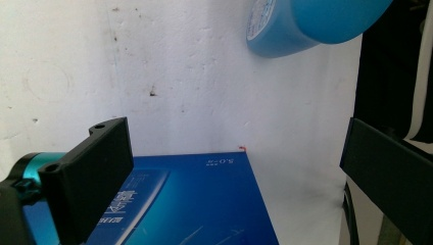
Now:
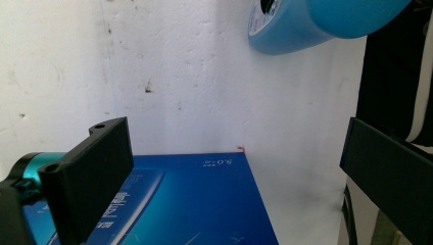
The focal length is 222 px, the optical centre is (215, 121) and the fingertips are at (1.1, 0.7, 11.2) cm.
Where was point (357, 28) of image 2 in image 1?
[340, 33]
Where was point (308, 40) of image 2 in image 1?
[299, 44]
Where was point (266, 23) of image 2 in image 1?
[261, 29]
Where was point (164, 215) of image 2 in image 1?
[170, 211]
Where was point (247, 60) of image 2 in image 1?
[246, 63]
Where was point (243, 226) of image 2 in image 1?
[243, 220]
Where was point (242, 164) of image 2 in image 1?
[243, 163]
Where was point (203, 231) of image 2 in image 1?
[206, 224]
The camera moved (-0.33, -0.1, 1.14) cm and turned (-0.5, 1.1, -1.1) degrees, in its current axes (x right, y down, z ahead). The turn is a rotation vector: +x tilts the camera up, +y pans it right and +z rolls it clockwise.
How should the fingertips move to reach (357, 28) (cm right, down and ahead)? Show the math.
Same point in image 1: (340, 33)
Lens distortion: small
Corrected for the turn = (340, 33) rotated by (0.5, -1.1, 1.1) degrees = (337, 34)
Parallax in x = 337 - 357 = -20 px
Pixels from centre = 337 - 215 = 122 px
Depth = (focal length · move right - pixels from centre · move ahead) / parallax = (222 · (-0.33) - 122 · 1.14) / (-20) = (-73.26 - 139.08) / (-20) = -212.34 / (-20) = 10.6 cm
Right of the camera = (x - centre x) · depth / focal length = (357 - 215) · 10.6 / 222 = 6.8 cm
Down from the camera = (y - centre y) · depth / focal length = (28 - 121) · 10.6 / 222 = -4.4 cm
Offset = (right, down, depth) - fingertips = (6.8, -4.4, 10.6) - (1.1, 0.7, 11.2) = (5.7, -5.1, -0.6) cm
Would closing now pinch that exact spot? no
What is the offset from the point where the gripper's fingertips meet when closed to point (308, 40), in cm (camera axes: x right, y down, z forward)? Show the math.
Same point in image 1: (299, 44)
Lens distortion: small
Corrected for the turn = (299, 44) rotated by (0.5, -1.1, 1.1) degrees = (296, 44)
Parallax in x = 296 - 308 = -12 px
Pixels from centre = 296 - 215 = 81 px
Depth = (focal length · move right - pixels from centre · move ahead) / parallax = (222 · (-0.33) - 81 · 1.14) / (-12) = (-73.26 - 92.34) / (-12) = -165.6 / (-12) = 13.8 cm
Right of the camera = (x - centre x) · depth / focal length = (308 - 215) · 13.8 / 222 = 5.8 cm
Down from the camera = (y - centre y) · depth / focal length = (40 - 121) · 13.8 / 222 = -5.0 cm
Offset = (right, down, depth) - fingertips = (5.8, -5.0, 13.8) - (1.1, 0.7, 11.2) = (4.7, -5.7, 2.6) cm
Would closing now pinch that exact spot? no
